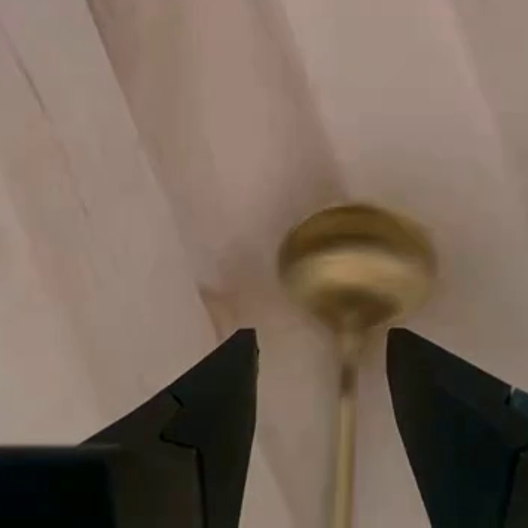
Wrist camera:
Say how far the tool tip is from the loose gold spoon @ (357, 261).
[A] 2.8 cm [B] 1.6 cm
[A]

